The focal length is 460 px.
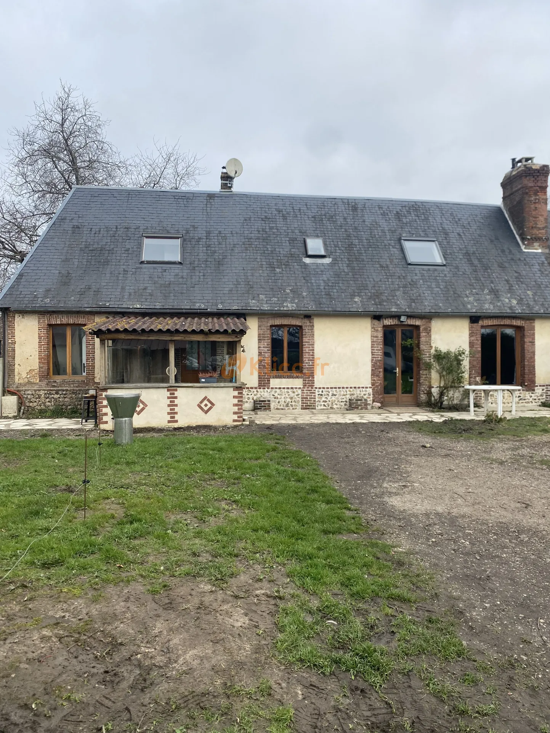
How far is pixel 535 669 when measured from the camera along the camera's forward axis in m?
2.63

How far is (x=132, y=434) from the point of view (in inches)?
345

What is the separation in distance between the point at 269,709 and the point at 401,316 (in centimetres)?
1218

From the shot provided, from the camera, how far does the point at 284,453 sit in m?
7.79

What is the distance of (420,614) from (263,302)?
417 inches

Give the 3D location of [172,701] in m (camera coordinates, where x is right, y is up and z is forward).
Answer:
(-0.52, -1.71, 2.32)

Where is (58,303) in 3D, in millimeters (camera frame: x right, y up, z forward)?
(-5866, 1716, 12344)

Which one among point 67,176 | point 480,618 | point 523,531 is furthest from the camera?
point 67,176

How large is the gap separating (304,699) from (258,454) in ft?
17.5

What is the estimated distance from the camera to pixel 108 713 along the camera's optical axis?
7.39ft

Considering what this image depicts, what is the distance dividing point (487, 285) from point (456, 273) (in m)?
1.00

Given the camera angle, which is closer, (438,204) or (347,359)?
(347,359)

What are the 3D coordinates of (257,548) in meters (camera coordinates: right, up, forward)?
(-0.15, -1.63, 4.08)

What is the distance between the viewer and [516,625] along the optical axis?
10.0 feet

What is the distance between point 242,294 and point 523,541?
10.1m

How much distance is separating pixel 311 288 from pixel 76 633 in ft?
38.1

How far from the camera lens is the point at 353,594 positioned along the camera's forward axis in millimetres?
3357

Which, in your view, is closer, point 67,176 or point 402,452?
point 402,452

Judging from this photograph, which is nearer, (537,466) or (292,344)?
(537,466)

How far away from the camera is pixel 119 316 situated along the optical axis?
496 inches

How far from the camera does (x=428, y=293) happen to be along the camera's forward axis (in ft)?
45.5

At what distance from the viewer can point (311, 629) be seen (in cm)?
293

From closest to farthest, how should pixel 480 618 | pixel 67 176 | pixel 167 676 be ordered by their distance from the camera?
pixel 167 676 < pixel 480 618 < pixel 67 176
